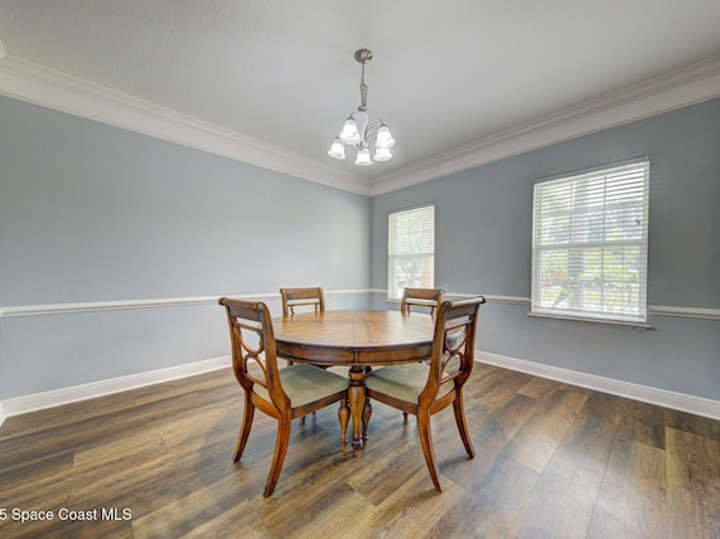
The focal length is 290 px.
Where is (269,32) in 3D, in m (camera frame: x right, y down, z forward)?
(-0.56, -1.47, 1.78)

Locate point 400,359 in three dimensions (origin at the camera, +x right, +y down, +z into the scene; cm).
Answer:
(20, 45, 142)

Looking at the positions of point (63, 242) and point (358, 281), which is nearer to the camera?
point (63, 242)

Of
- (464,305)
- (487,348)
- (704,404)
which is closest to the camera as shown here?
(464,305)

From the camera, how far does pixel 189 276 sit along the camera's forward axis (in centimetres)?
290

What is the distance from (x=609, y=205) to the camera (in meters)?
2.45

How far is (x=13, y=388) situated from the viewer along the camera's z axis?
82.4 inches

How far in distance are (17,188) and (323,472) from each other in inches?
113

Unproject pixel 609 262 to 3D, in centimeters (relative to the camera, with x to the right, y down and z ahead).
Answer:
(217, -6, 246)

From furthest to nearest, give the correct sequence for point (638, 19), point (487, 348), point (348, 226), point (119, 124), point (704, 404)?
1. point (348, 226)
2. point (487, 348)
3. point (119, 124)
4. point (704, 404)
5. point (638, 19)

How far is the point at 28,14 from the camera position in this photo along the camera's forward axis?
1.69 m

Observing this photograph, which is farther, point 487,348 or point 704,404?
point 487,348

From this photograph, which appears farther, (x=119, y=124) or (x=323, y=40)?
(x=119, y=124)

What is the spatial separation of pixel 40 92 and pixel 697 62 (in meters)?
4.76

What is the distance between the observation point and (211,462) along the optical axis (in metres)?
1.60

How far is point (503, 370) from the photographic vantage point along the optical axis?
300 centimetres

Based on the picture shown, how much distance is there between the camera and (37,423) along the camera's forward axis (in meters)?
1.98

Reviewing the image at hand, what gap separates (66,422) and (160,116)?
2563 mm

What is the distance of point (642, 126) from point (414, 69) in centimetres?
193

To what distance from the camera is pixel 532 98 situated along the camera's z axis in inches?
96.0

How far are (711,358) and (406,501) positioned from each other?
2.49 m

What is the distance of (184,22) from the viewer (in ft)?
5.66

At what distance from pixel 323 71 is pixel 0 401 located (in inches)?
129
